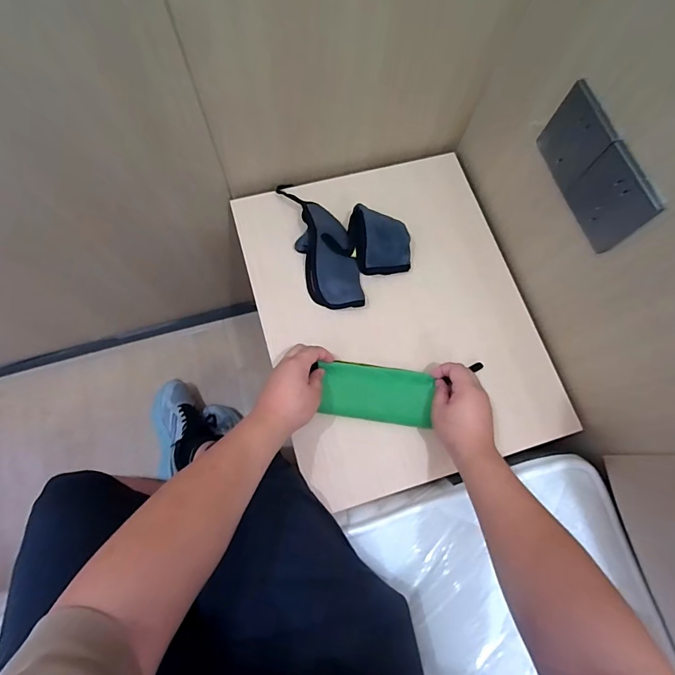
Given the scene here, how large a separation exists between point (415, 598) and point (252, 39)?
690mm

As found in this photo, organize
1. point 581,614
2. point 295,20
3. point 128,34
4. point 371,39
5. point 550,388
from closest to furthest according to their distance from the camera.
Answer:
point 581,614, point 128,34, point 295,20, point 371,39, point 550,388

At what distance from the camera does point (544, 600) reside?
295mm

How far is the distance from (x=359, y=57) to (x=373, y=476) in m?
0.540

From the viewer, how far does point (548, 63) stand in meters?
0.445

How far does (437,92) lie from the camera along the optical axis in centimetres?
56.6

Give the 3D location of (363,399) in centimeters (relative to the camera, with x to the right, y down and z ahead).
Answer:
(3.6, 8.4, 52.6)

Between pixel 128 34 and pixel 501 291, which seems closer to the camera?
pixel 128 34

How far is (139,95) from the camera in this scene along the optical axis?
44.3cm

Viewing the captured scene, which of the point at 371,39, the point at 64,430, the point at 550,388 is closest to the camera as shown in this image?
the point at 371,39

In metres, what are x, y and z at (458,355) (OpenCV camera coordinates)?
(0.179, 0.026, 0.571)

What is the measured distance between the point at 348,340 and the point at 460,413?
191 mm

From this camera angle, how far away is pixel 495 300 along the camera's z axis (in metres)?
0.601

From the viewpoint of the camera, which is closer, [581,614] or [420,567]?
[581,614]

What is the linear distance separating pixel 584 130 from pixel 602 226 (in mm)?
105

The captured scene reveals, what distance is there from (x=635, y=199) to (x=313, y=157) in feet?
1.400

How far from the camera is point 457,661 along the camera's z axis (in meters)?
0.471

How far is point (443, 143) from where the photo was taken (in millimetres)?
663

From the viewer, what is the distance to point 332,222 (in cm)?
59.7

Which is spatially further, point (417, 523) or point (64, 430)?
point (64, 430)

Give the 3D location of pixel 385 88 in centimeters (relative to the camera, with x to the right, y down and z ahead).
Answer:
(6.7, -34.8, 53.9)

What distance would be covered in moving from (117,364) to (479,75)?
1.012m

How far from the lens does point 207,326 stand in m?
1.065
